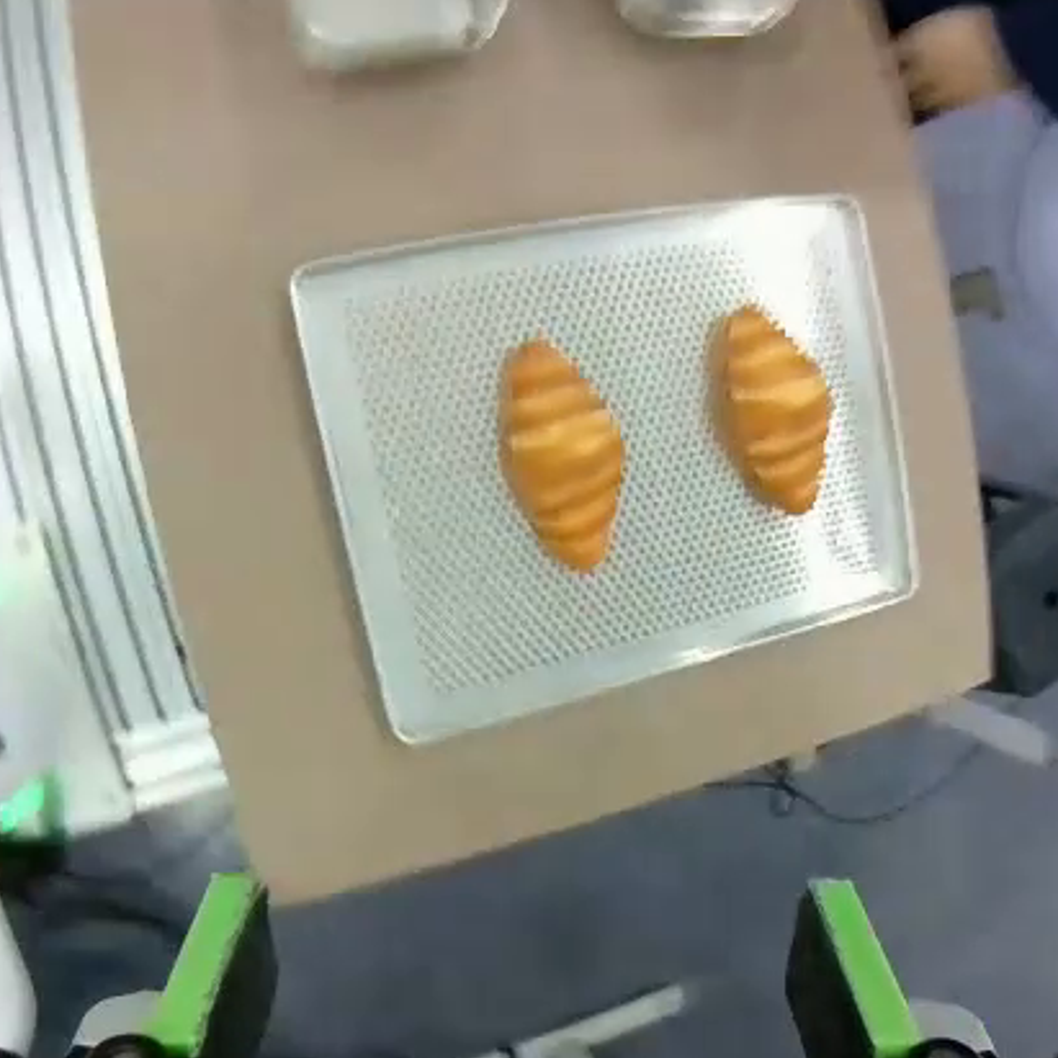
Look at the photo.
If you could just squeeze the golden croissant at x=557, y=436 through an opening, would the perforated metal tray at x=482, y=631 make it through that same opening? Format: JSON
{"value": "no"}
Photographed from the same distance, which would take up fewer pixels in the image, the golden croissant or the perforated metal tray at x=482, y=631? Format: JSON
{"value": "the golden croissant"}
